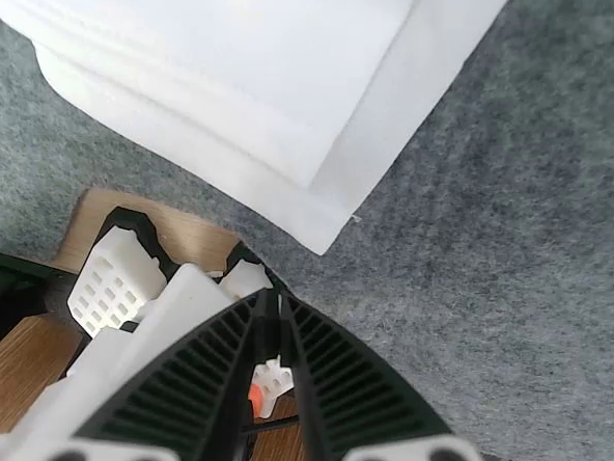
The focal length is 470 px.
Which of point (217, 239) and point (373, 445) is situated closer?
point (373, 445)

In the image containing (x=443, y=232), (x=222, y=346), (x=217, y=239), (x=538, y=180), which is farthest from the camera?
(x=217, y=239)

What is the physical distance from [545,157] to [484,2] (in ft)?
0.144

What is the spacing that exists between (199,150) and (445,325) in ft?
0.353

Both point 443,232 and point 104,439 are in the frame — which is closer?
point 104,439

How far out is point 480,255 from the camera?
0.150m

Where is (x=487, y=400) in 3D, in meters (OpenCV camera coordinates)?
(0.074, 0.069, 0.191)

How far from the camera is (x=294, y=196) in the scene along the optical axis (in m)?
0.150

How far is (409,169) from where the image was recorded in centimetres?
14.1

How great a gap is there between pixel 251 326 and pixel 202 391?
0.027 m

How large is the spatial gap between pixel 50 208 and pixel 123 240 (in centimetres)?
4.1

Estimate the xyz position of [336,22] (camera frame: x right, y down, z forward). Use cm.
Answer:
(0.8, -5.4, 12.0)

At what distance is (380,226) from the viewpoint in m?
0.156

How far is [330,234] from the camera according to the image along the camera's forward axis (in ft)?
0.499

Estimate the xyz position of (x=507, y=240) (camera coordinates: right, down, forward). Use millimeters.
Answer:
(62, 3, 144)

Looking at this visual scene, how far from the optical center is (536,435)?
19.8cm

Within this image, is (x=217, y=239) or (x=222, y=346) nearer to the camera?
(x=222, y=346)

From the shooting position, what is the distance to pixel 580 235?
0.137m

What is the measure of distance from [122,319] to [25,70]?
104 mm

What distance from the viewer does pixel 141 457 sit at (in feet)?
0.238

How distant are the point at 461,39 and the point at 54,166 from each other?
155mm

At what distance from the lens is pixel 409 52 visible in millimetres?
120

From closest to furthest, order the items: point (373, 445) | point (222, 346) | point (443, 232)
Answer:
point (373, 445), point (222, 346), point (443, 232)
